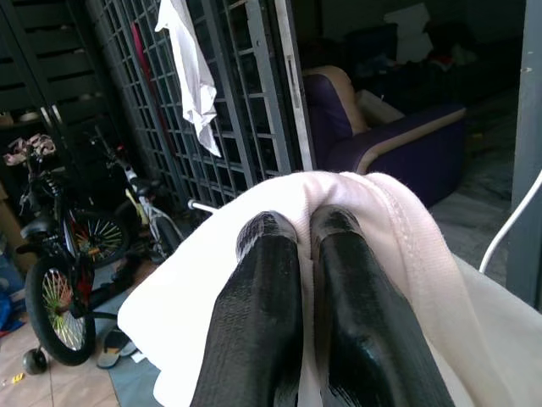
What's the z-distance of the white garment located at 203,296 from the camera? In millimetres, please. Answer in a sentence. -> From the viewpoint of this photo, the white garment located at 203,296 is 105 millimeters away.
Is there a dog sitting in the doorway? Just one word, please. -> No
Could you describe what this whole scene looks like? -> Two black gripper fingers are up against a large piece of pale cloth near an open doorway with a dark metal grille. Bicycles stand on the tiled floor at the left, and another white cloth hangs on the grille. Through the doorway there is a purple armchair or sofa with tan trim in a dim room.
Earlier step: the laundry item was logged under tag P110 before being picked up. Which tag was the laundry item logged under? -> Tag P110
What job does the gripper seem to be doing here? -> It seems to be handling a piece of laundry.
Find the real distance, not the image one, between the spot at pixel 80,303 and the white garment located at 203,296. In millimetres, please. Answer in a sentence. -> From the spot at pixel 80,303 to the white garment located at 203,296 it is 1434 millimeters.
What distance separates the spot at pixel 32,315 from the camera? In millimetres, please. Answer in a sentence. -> Looking through the camera, the spot at pixel 32,315 is about 1112 millimeters away.
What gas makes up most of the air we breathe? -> Nitrogen
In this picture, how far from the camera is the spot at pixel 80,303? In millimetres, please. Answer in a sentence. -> The picture puts the spot at pixel 80,303 at a depth of 1303 millimeters.
